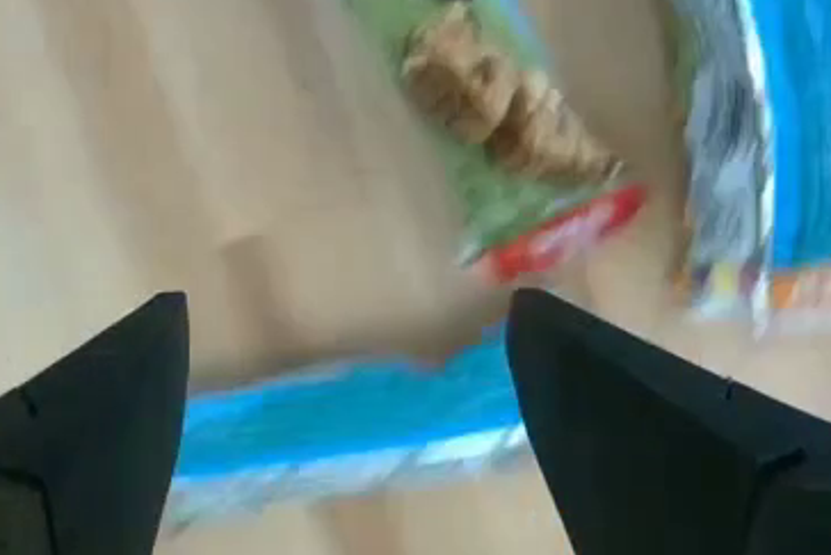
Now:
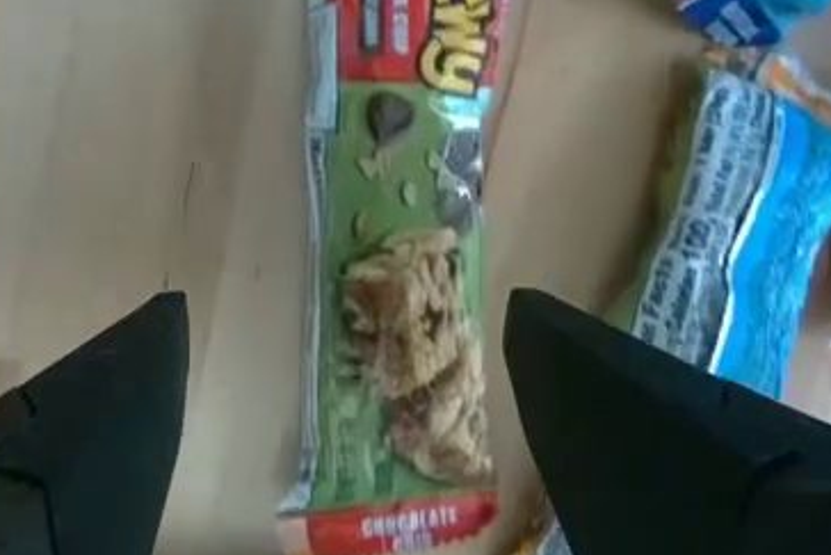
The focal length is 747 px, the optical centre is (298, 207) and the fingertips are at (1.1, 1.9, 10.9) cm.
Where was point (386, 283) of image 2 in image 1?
[429, 64]
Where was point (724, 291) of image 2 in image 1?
out of view
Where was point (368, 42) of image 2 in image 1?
out of view
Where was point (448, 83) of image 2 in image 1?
out of view
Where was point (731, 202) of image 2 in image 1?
out of view
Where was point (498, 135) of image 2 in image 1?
out of view
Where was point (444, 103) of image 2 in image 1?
out of view
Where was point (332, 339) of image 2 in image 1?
[420, 111]
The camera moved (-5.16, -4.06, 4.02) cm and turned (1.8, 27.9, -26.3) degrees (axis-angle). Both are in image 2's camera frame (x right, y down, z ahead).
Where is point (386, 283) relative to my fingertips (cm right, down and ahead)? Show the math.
Match in image 1: (429, 64)
Lens distortion: small
Without the rotation = (429, 64) rotated by (-1.8, -27.9, 26.3) degrees = (116, 75)
Parallax in x = 116 - 386 = -270 px
Pixels from centre = 116 - 298 = -182 px
Depth = (focal length * move right - pixels from centre * move ahead) / parallax = (747 * (-5.16) - (-182) * 4.02) / (-270) = (-3854.52 - (-731.64)) / (-270) = -3122.88 / (-270) = 11.6 cm
Right of the camera = (x - centre x) * depth / focal length = (386 - 298) * 11.6 / 747 = 1.4 cm
Down from the camera = (y - centre y) * depth / focal length = (283 - 207) * 11.6 / 747 = 1.2 cm
Offset = (right, down, depth) - fingertips = (1.4, 1.2, 11.6) - (1.1, 1.9, 10.9) = (0.3, -0.7, 0.7) cm
Between the fingers? maybe
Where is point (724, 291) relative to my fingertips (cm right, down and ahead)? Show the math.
Match in image 1: out of view, so can't triangulate
Depth ~ 12.7 cm
Right of the camera = (x - centre x) * depth / focal length = (724 - 298) * 12.7 / 747 = 7.2 cm
Down from the camera = (y - centre y) * depth / focal length = (291 - 207) * 12.7 / 747 = 1.4 cm
Offset = (right, down, depth) - fingertips = (7.2, 1.4, 12.7) - (1.1, 1.9, 10.9) = (6.1, -0.5, 1.8) cm
Between the fingers? no
